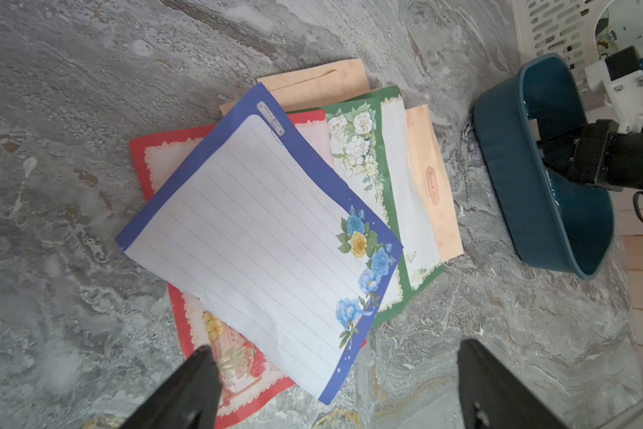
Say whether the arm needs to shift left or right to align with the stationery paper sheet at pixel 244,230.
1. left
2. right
1
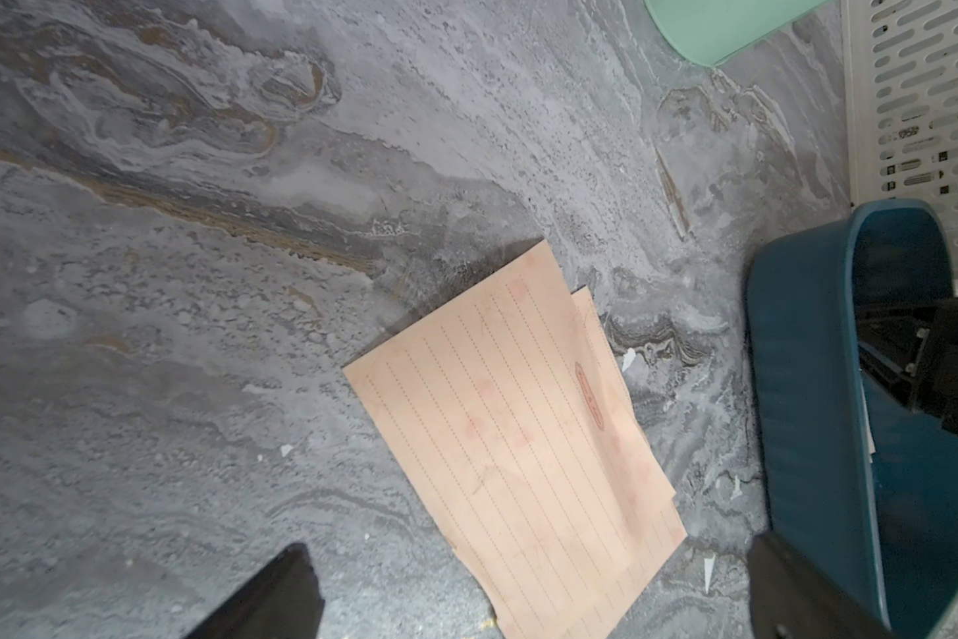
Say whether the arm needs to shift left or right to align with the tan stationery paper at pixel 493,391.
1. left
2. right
1
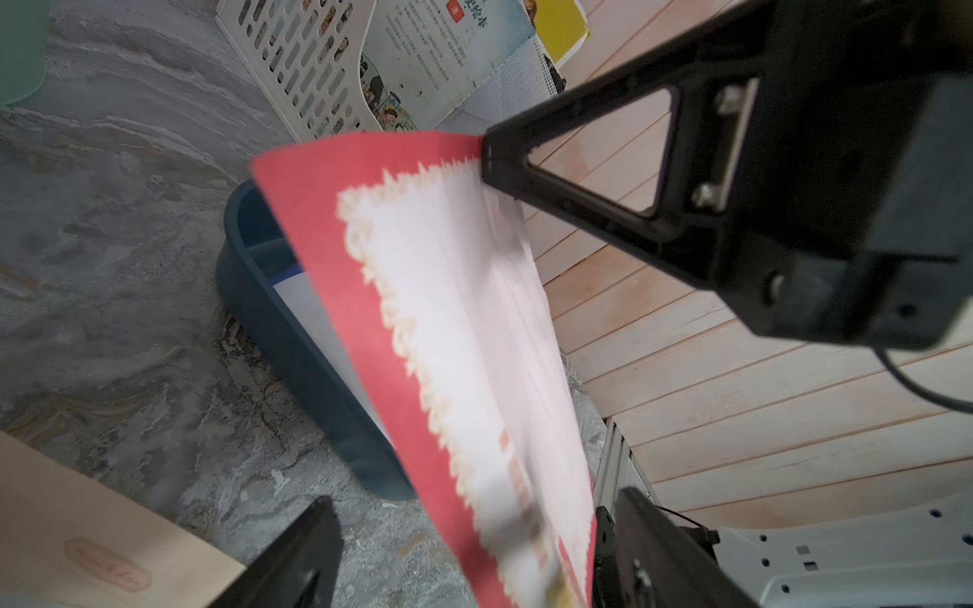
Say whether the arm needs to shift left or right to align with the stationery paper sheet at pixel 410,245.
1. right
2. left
2
